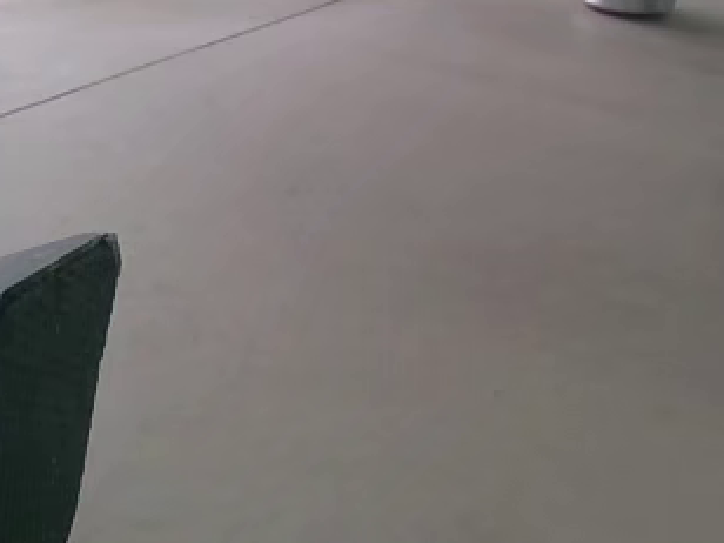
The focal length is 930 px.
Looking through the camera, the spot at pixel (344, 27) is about 0.458 m away.
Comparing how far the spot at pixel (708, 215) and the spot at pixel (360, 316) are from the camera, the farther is the spot at pixel (708, 215).
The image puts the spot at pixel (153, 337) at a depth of 0.208 m.
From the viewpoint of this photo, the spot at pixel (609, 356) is 0.214 m away.
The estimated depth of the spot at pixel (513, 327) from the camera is 0.221 m.
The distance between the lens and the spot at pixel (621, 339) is 0.220 m.
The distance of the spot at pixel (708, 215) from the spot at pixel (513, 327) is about 0.100 m.
